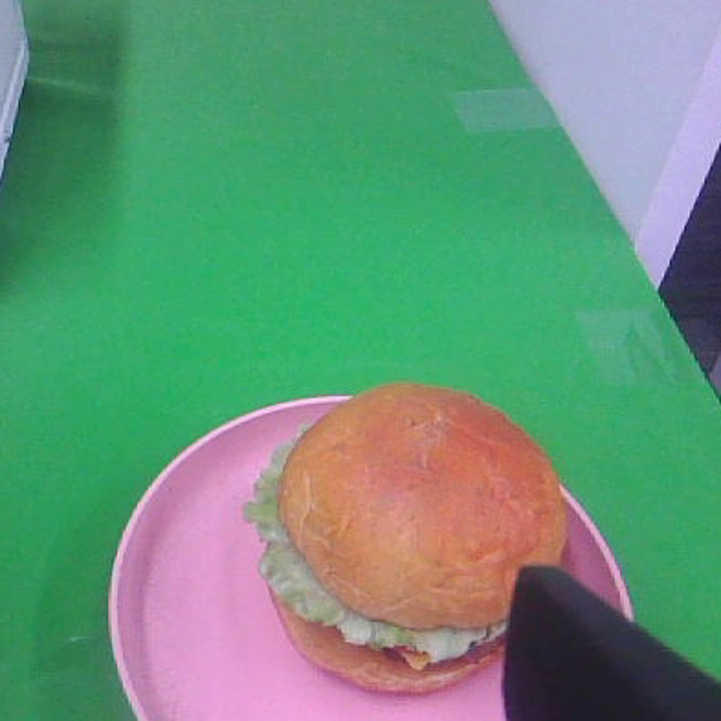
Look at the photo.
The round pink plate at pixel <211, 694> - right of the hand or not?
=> no
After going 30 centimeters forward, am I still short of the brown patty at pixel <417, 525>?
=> no
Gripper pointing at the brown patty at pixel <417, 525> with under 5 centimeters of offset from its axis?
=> no
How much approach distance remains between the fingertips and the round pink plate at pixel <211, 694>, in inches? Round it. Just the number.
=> 8
